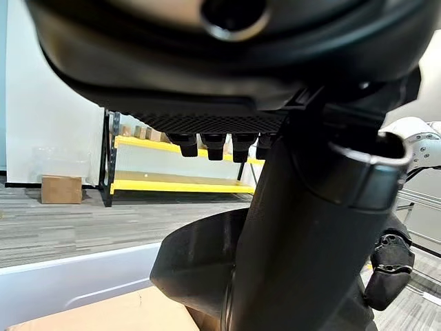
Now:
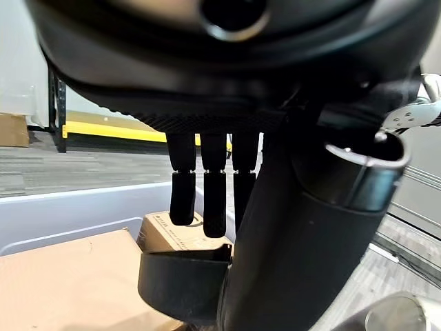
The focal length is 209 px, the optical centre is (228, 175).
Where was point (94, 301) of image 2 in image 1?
out of view
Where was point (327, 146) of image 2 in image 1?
moved
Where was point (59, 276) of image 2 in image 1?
[113, 330]
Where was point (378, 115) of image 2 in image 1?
on the gripper
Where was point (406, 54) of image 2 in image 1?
on the gripper
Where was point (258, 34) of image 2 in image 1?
on the gripper
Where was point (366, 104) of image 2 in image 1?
on the gripper
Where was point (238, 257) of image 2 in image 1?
on the gripper
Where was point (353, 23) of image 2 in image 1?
on the gripper
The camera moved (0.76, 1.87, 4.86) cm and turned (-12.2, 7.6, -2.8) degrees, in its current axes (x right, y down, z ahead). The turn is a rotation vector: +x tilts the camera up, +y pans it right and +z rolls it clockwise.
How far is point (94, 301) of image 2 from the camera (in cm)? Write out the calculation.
Match in image 1: out of view, so can't triangulate
Estimated depth: about 31.9 cm
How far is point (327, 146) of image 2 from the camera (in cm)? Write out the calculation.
Match in image 1: it moved, so can't triangulate
Estimated depth: about 6.0 cm
